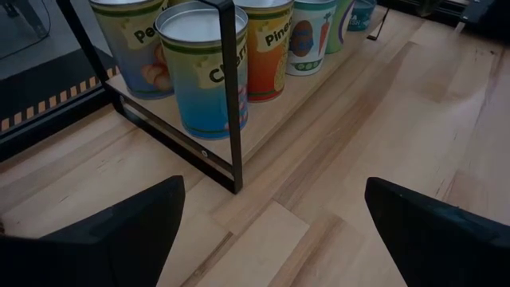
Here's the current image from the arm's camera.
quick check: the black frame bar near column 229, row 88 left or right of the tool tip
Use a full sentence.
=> The lateral correction needed for the black frame bar near column 229, row 88 is to the left.
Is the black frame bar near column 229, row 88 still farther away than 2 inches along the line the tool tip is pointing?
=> Yes
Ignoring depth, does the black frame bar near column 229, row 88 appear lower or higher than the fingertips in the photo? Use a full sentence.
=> The black frame bar near column 229, row 88 is higher in the photo.
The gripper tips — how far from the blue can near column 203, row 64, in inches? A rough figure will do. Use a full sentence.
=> The blue can near column 203, row 64 is located 5 inches from the end effector's fingertips.
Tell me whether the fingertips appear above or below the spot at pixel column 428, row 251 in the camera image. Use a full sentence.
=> In the camera image, the fingertips are above the spot at pixel column 428, row 251.
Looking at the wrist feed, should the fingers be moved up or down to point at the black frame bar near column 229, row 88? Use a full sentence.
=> To line up on the black frame bar near column 229, row 88, the camera view shows the gripper should go up.
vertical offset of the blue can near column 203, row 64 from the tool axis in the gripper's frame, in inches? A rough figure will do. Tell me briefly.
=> It's 2 inches up in the gripper's frame.
